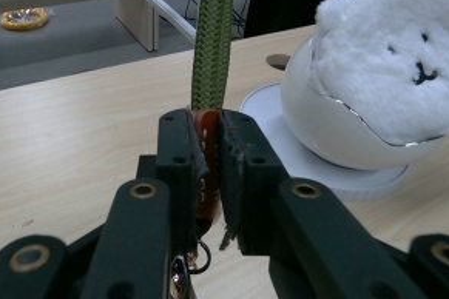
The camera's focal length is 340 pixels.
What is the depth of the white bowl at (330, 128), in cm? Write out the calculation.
True size: about 11.7 cm
Edges: (284, 75), (404, 164)
Size in pixels = sqrt((404 - 284)^2 + (164 - 75)^2) = 149 px
Depth = focal length * true size / size in pixels = 340 * 11.7 / 149 = 26.7 cm
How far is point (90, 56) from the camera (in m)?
1.726
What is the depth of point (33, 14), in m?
2.003
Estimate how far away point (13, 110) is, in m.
0.366
